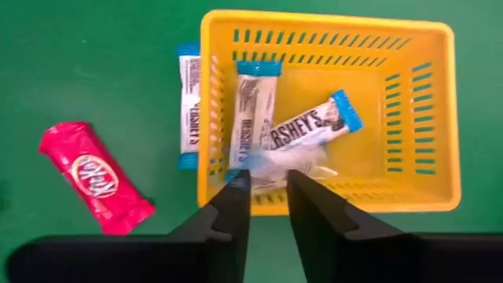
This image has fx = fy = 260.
(1) Move the end effector until it points at the yellow tray at (440, 118) — how far in each direction, sideways and vertical? (in centimetres)
Solution: 10.8 centimetres to the right and 1.3 centimetres up to line up with the yellow tray at (440, 118).
(2) Report the distance the yellow tray at (440, 118) lies ahead of the fingertips along the gripper's heading. (in centimetres)
Solution: I'd say 5.7 centimetres.
